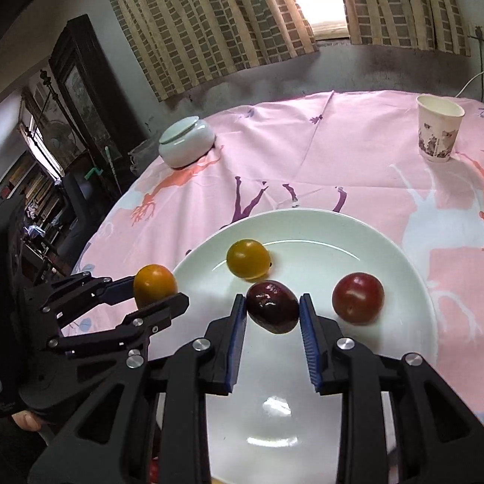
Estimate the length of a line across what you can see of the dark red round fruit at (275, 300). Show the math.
Physical span ~ 2.6 cm
Endpoints: (261, 326), (284, 285)
Span in pixels = sqrt((284 - 261)**2 + (326 - 285)**2) = 47 px
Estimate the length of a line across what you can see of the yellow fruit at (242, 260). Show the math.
Physical span ~ 4.0 cm
Endpoints: (227, 266), (268, 252)
Span in pixels = sqrt((268 - 227)**2 + (266 - 252)**2) = 43 px
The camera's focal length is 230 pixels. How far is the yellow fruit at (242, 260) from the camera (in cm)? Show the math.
Distance = focal length * physical span / span in pixels = 230 * 4.0 / 43 = 21.4 cm
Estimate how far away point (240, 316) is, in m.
0.100
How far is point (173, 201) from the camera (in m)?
0.393
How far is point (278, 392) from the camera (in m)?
0.157
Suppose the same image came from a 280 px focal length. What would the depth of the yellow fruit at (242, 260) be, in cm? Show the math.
Distance = focal length * physical span / span in pixels = 280 * 4.0 / 43 = 26.0 cm
